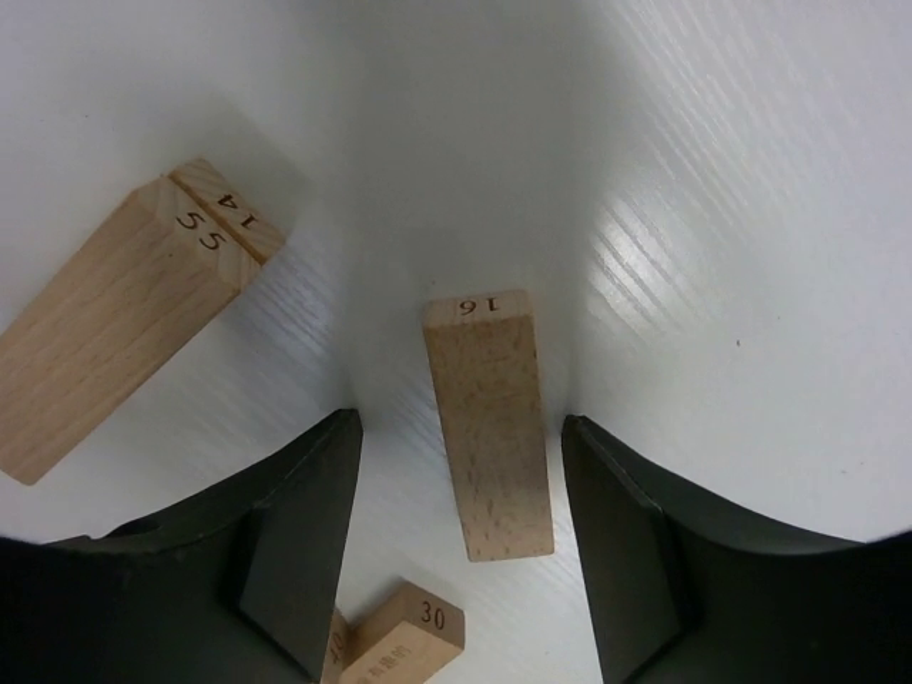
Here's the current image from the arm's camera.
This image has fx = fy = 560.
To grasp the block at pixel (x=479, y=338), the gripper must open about 24 mm.
